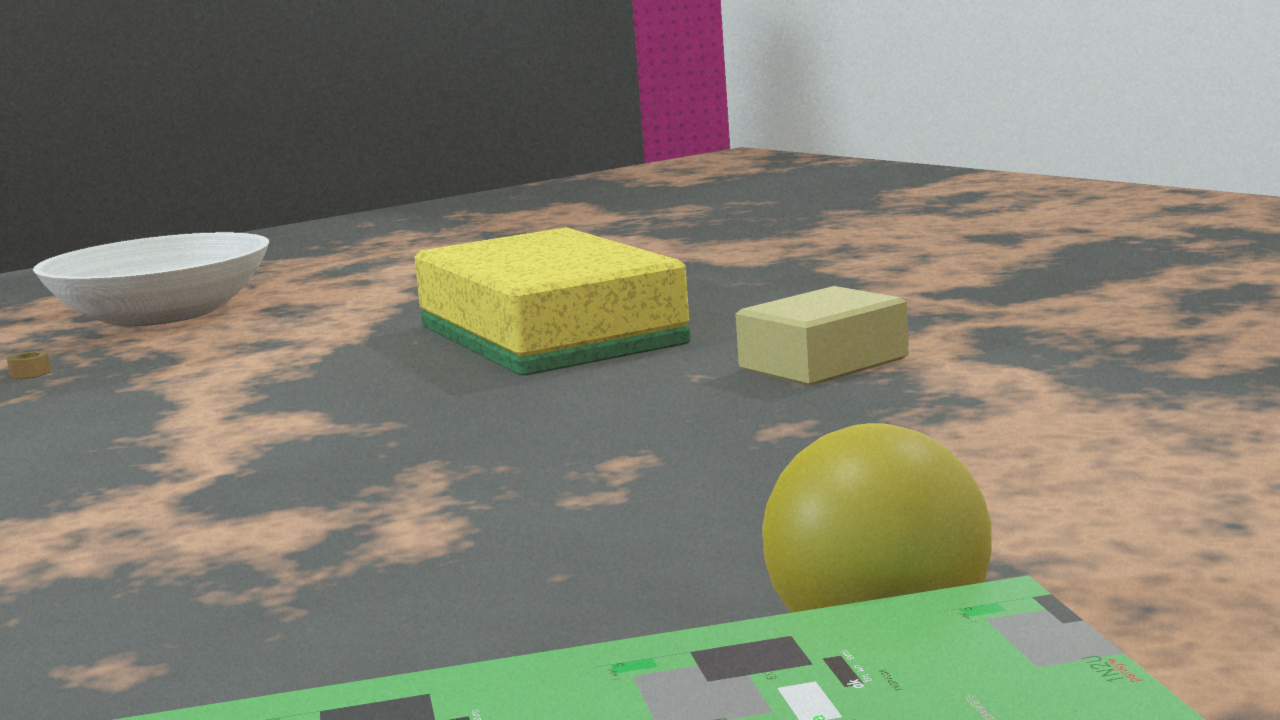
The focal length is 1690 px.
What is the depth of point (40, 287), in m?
0.77
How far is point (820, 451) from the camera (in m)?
0.31
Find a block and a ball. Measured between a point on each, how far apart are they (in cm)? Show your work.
Block: at (822, 334), depth ≈ 50.3 cm
Ball: at (874, 520), depth ≈ 29.8 cm
Offset across the image ≈ 3.8 cm
Depth offset = 50.3 − 29.8 = 20.5 cm
Distance = √(offset across the image² + depth offset²) = √(3.8² + 20.5²) = 20.8 cm
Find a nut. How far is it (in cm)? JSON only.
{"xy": [28, 364], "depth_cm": 59.4}
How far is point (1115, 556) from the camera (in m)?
0.36
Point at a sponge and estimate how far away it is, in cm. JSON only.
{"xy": [553, 299], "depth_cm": 54.2}
